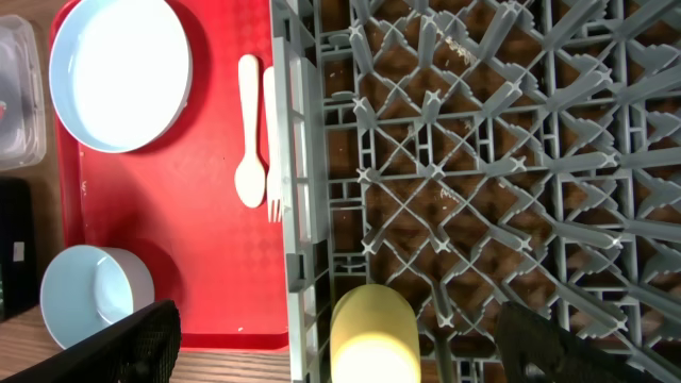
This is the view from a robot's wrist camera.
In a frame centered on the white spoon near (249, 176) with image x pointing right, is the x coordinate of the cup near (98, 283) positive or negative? Negative.
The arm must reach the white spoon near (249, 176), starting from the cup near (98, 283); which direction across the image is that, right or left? Right.
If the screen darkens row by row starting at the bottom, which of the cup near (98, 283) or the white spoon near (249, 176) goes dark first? The cup.
